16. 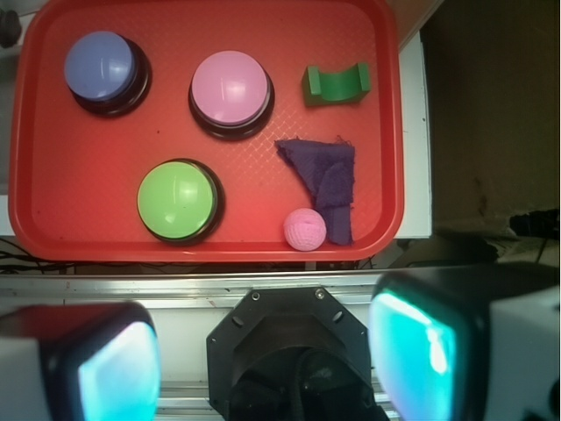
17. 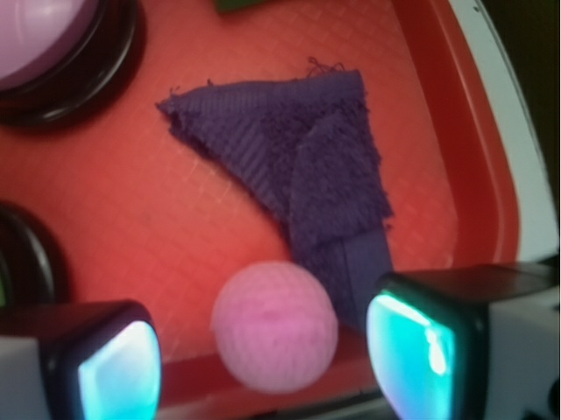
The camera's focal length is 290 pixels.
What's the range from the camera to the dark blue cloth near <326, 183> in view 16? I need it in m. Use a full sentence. The distance from the camera to the dark blue cloth near <326, 183> in view 16 is 0.284 meters.
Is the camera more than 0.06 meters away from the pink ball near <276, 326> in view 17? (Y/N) Y
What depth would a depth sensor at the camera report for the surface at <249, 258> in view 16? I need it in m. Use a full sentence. The estimated depth of the surface at <249, 258> in view 16 from the camera is 0.281 meters.
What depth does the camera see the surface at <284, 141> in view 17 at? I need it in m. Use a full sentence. The estimated depth of the surface at <284, 141> in view 17 from the camera is 0.104 meters.
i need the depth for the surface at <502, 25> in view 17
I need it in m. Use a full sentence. The depth at the surface at <502, 25> in view 17 is 0.132 meters.
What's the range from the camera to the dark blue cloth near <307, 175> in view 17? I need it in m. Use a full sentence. From the lens, the dark blue cloth near <307, 175> in view 17 is about 0.103 meters away.
